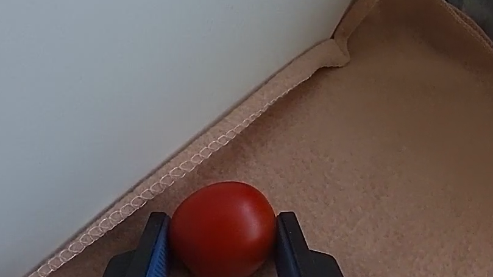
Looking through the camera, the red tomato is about 3.9 inches away.
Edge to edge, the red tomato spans 1.2 inches.
